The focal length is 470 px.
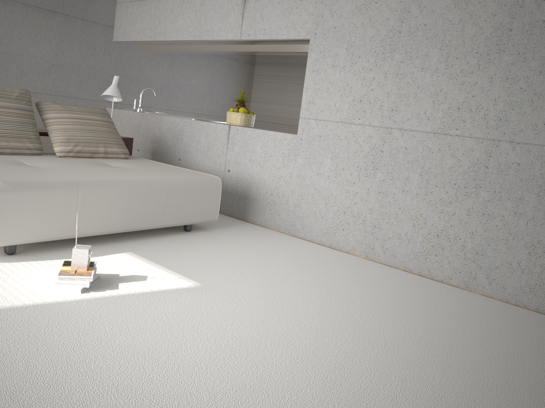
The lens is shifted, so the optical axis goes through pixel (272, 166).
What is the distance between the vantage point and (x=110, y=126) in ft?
16.4

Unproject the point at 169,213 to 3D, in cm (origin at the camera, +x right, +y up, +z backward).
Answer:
(-88, -40, -404)

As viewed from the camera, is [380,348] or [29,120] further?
[29,120]

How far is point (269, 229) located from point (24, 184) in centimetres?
248

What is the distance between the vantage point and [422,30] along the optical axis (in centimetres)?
392

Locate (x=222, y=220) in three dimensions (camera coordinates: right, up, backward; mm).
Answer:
(-535, -579, -5008)

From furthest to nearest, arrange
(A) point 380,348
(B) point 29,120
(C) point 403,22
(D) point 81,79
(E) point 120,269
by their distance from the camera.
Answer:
(D) point 81,79
(B) point 29,120
(C) point 403,22
(E) point 120,269
(A) point 380,348

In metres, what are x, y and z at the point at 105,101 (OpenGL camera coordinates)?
(-2.77, 1.07, -7.78)

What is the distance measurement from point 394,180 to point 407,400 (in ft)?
7.52

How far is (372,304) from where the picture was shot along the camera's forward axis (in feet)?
10.1

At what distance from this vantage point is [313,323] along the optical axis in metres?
2.68

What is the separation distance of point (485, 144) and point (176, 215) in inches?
102

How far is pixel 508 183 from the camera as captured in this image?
3.51 metres

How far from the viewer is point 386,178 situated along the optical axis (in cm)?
411

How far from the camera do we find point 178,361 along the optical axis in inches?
82.0

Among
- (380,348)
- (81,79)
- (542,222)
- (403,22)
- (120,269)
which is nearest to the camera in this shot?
(380,348)

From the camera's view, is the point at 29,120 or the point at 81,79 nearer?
the point at 29,120

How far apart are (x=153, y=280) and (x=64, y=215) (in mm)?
840

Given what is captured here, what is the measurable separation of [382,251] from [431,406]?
7.16 ft

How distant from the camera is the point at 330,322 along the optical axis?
2.72 meters

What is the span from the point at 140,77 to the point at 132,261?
555 centimetres

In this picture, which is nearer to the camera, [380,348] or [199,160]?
[380,348]

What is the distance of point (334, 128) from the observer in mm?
4443
